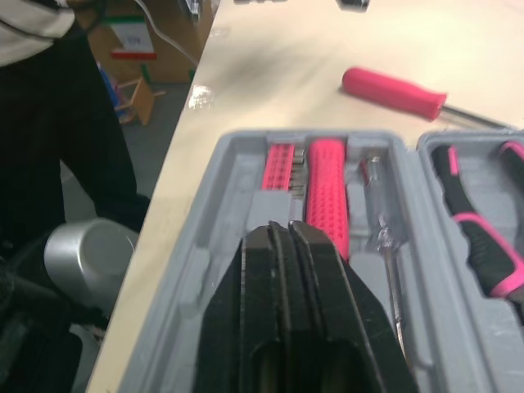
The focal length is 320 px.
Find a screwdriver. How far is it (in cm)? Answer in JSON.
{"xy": [394, 93], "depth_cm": 26.0}
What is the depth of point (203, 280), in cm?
15.0
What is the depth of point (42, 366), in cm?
25.6
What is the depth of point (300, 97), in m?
0.290
